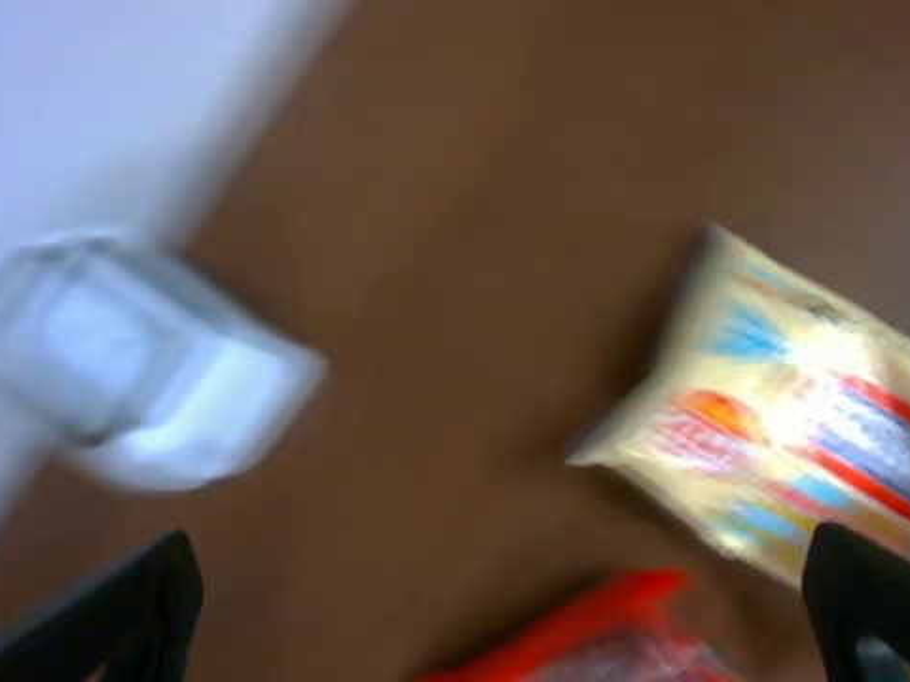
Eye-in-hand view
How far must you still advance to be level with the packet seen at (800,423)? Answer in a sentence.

The remaining forward travel before the fingers are even with the packet seen at (800,423) is 14.4 cm.

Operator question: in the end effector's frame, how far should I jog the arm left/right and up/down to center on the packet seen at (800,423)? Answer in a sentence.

The alignment correction needed for the packet seen at (800,423) in the tool frame is 12.3 cm right and 7.0 cm down.

